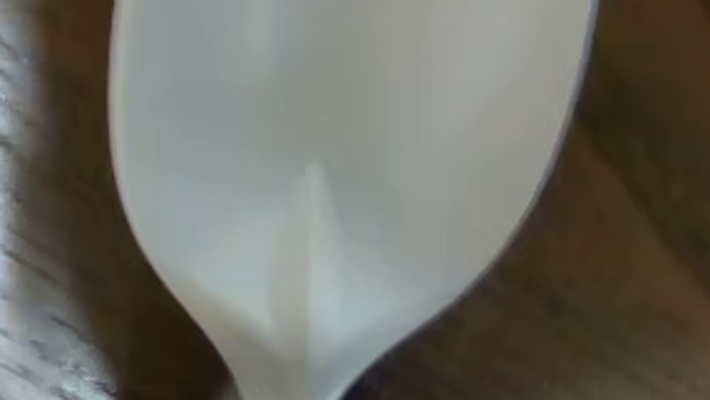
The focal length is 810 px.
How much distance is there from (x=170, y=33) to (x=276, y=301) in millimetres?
28

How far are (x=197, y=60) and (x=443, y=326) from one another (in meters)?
0.04

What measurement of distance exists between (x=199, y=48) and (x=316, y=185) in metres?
0.02

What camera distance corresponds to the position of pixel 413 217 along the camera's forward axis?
7.7 cm

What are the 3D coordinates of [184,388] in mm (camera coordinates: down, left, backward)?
(21, 19, -88)

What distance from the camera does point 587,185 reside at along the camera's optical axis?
3.33 inches

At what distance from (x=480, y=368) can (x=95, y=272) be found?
4.3 cm

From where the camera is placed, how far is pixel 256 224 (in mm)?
75

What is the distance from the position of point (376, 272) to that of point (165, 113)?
25 millimetres

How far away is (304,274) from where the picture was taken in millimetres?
78

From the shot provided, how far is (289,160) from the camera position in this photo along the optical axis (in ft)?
0.24

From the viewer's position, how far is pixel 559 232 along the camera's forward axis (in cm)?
8.6

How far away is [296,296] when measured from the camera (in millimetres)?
79

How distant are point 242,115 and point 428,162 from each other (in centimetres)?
1.8

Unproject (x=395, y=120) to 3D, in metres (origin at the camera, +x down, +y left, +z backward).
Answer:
(-0.007, -0.003, -0.073)

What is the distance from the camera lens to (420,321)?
0.08 metres

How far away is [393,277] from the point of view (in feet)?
0.26

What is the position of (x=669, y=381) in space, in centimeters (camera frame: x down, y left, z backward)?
(2.0, -3.5, -9.6)
